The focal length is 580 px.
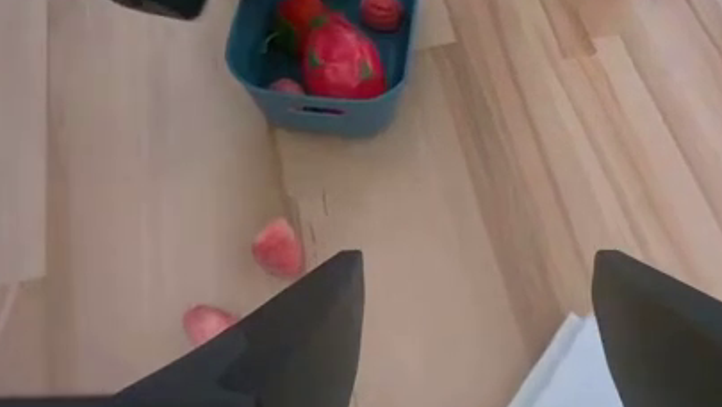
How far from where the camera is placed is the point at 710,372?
67 millimetres

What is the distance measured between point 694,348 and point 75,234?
354 millimetres

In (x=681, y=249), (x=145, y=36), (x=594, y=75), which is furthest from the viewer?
(x=145, y=36)

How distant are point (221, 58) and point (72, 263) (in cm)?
15.7

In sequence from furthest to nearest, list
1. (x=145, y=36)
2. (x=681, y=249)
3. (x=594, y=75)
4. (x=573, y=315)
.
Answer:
(x=145, y=36)
(x=594, y=75)
(x=681, y=249)
(x=573, y=315)

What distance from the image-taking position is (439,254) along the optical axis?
342 mm

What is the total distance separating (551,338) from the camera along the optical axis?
319 mm

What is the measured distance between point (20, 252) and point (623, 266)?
0.353m

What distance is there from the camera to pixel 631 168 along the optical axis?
14.05 inches

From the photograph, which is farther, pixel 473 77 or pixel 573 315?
pixel 473 77

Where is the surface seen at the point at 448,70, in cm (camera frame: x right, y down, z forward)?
(6.1, -9.1, 39.2)

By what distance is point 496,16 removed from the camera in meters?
0.408

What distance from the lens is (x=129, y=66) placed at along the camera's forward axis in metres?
0.403

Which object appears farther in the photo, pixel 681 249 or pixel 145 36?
pixel 145 36

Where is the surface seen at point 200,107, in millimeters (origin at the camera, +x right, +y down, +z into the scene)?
(-102, -62, 388)

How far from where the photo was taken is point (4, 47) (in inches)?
16.28

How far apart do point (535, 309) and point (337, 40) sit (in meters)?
0.194

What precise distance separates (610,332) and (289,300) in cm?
5.4

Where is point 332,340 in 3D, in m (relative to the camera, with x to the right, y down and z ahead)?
(-0.004, 0.019, 0.084)

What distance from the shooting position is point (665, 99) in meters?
0.376

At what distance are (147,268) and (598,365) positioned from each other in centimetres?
25.6

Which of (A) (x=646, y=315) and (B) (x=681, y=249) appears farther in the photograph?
(B) (x=681, y=249)

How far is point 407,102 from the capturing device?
0.383 metres
